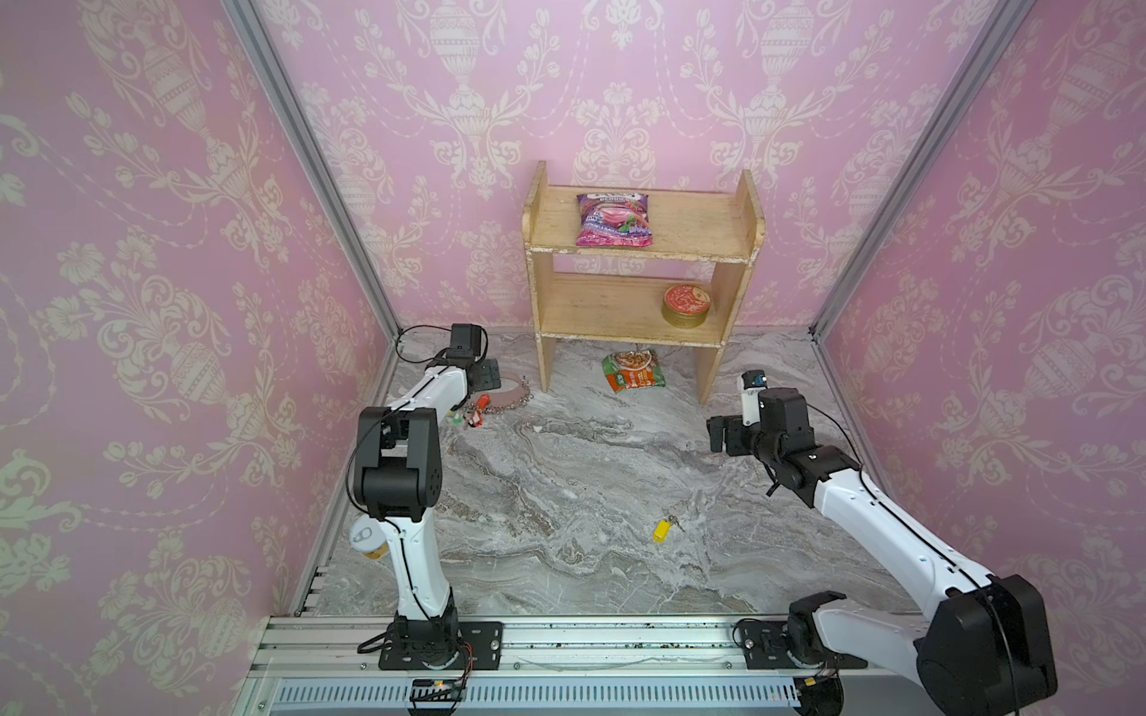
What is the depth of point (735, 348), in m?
1.201
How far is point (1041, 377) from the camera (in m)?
0.671
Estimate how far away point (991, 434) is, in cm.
75.2
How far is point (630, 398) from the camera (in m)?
1.086
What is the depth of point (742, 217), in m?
0.816
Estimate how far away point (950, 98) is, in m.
0.798
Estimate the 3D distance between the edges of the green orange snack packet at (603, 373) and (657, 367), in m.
0.139
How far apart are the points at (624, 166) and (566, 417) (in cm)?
56.4
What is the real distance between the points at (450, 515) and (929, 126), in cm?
120.1
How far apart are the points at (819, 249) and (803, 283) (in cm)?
10.8
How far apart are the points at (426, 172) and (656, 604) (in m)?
0.967
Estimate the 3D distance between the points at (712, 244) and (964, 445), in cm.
58.6
